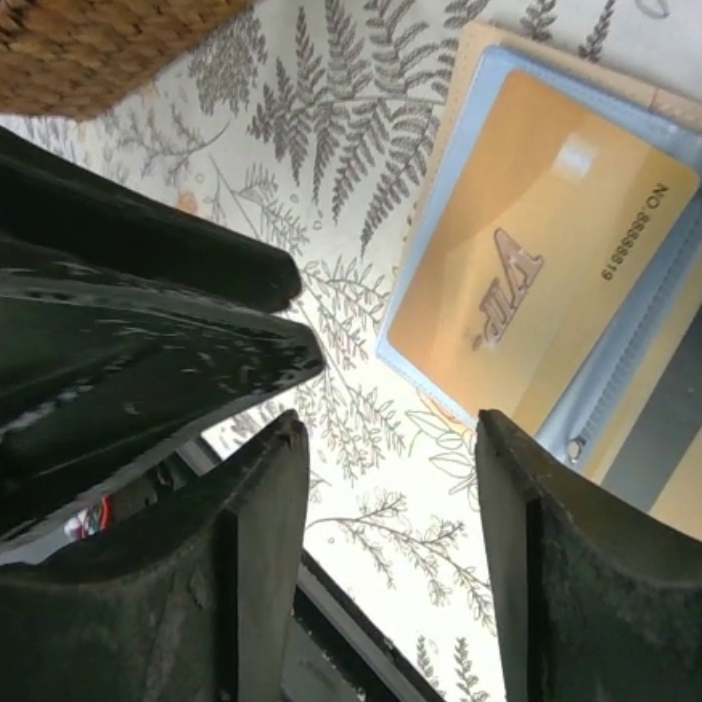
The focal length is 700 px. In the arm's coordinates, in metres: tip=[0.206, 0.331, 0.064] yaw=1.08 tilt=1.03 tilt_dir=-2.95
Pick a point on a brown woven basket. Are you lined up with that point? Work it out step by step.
Brown woven basket: at (110, 13)
Spot straight below the gripper: (534, 388)
Gap right in the picture ≈ -0.159 m
Gap up in the picture ≈ 0.121 m
Picture right, in the arm's axes = (cos(yaw), sin(yaw)) = (cos(1.08), sin(1.08)) = (0.471, 0.882)
Picture up, in the arm's axes = (-sin(yaw), cos(yaw)) = (-0.882, 0.471)
Move = gap right × picture right + gap up × picture up = -0.159 × (0.471, 0.882) + 0.121 × (-0.882, 0.471) = (-0.182, -0.083) m
New position = tip + move = (0.206, 0.331) + (-0.182, -0.083) = (0.024, 0.248) m
Length of the move = √((-0.182)² + (-0.083)²) = 0.200 m
Lined up (within 0.02 m)? 0.200 ≥ 0.02, so no
